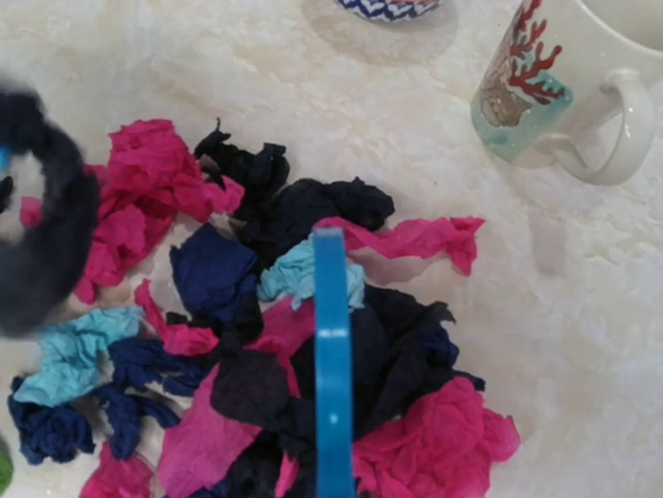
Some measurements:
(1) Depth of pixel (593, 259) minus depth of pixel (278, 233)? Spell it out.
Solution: Four centimetres
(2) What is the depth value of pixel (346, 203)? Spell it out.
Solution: Thirty centimetres
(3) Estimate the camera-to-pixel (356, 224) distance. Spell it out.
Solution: Thirty centimetres
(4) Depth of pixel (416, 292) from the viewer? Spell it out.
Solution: Thirty-one centimetres
